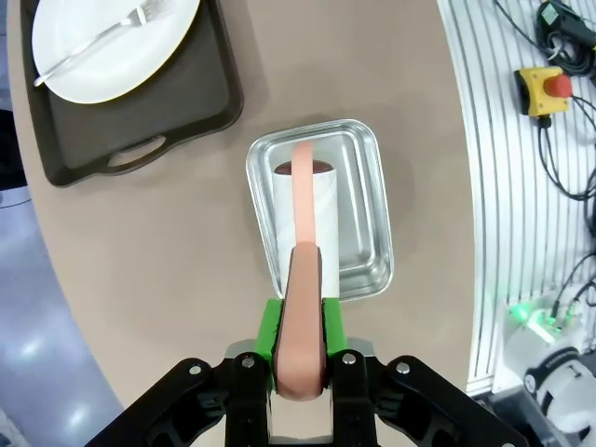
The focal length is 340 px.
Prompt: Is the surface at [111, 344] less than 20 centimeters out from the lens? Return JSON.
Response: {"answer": false}

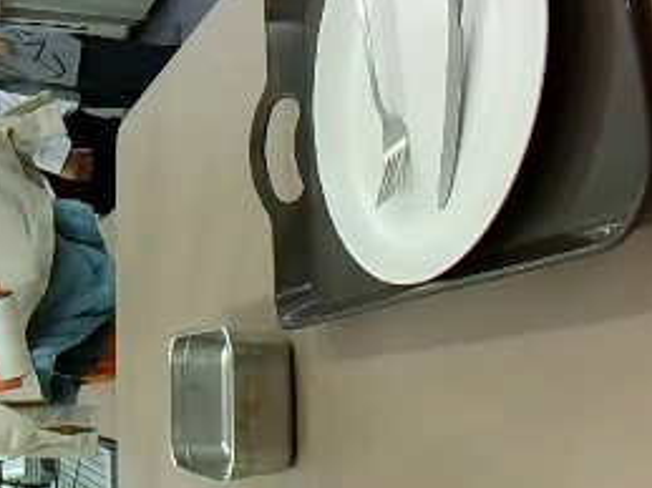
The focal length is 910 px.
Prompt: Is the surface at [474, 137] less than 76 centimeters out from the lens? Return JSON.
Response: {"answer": true}

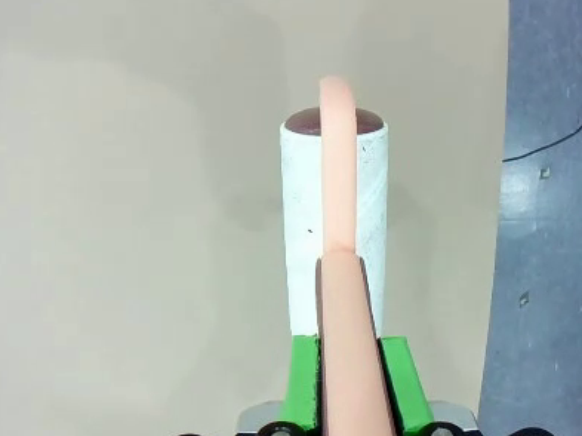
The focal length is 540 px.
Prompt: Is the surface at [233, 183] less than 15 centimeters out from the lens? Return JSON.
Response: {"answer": false}

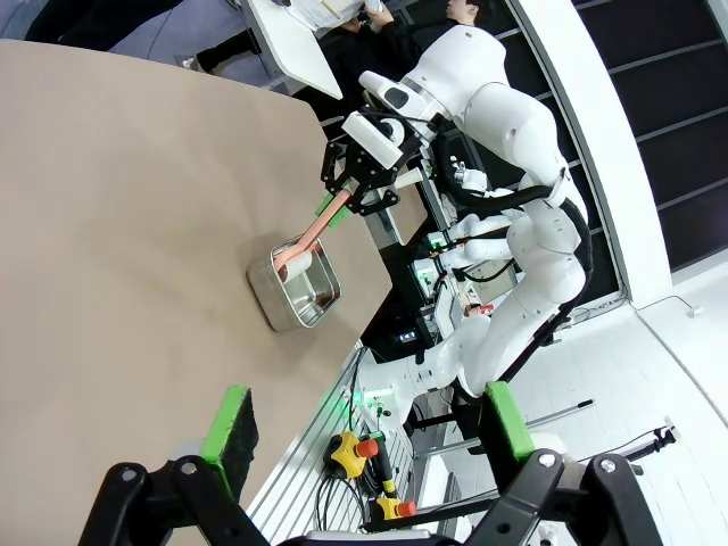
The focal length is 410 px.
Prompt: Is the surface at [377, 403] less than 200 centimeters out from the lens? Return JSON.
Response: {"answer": true}

